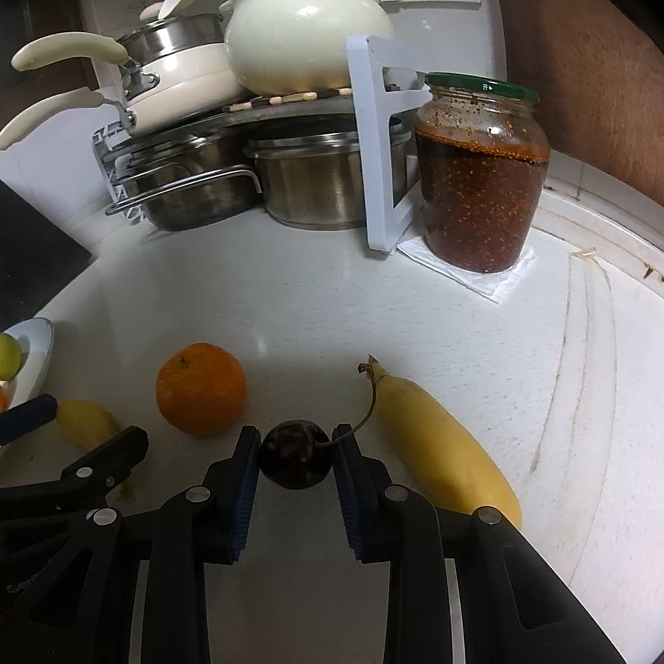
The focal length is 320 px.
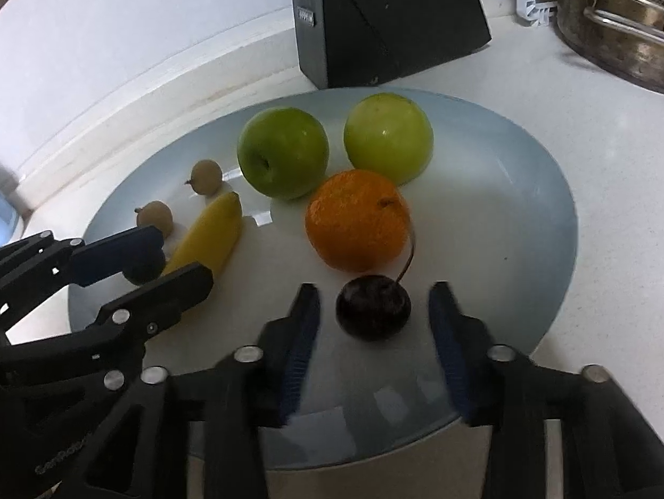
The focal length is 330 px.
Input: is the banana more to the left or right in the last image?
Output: left
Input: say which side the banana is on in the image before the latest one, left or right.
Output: right
